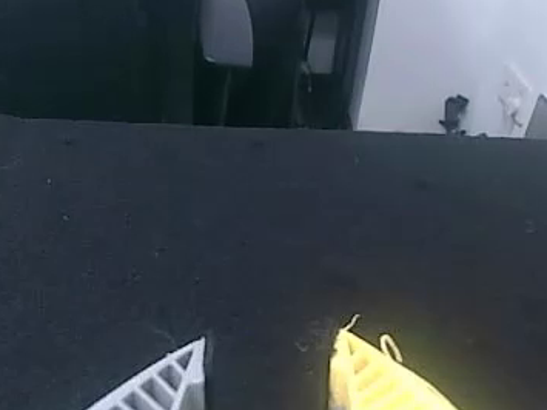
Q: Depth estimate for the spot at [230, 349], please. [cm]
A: 36
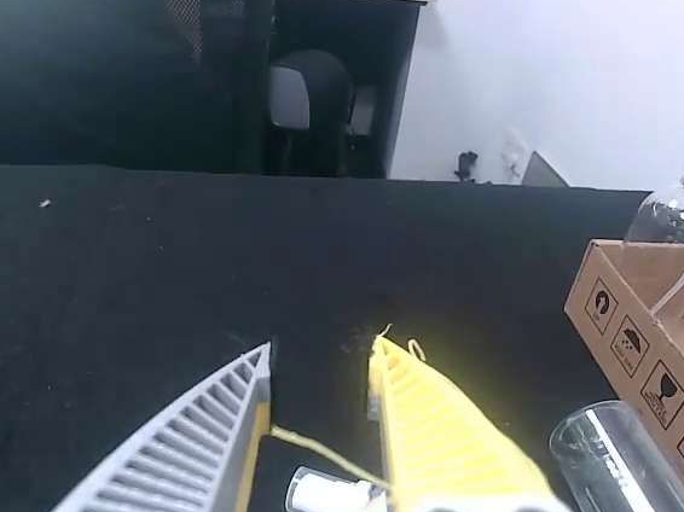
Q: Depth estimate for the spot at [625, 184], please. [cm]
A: 110
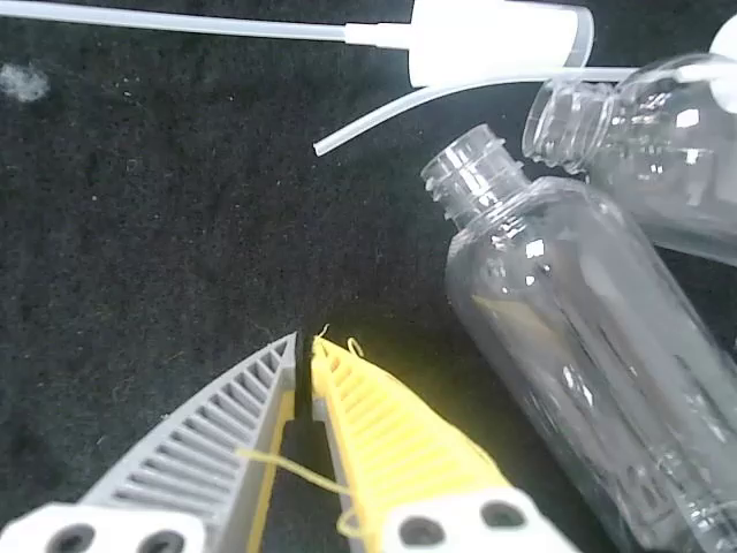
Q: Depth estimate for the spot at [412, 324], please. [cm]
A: 15
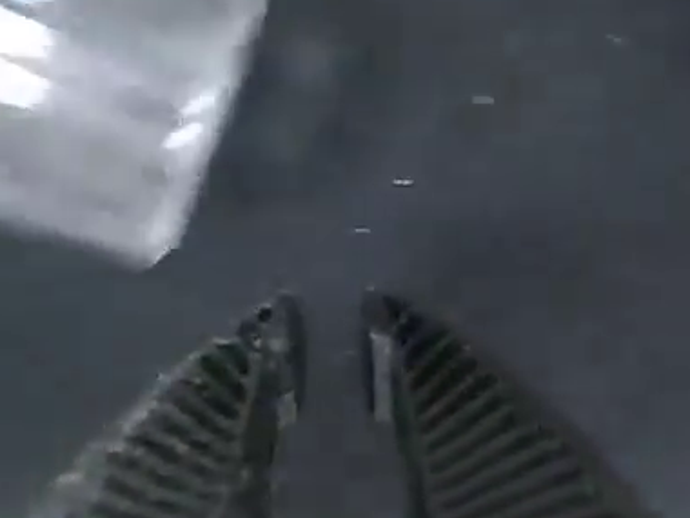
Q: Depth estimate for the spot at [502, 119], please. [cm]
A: 16
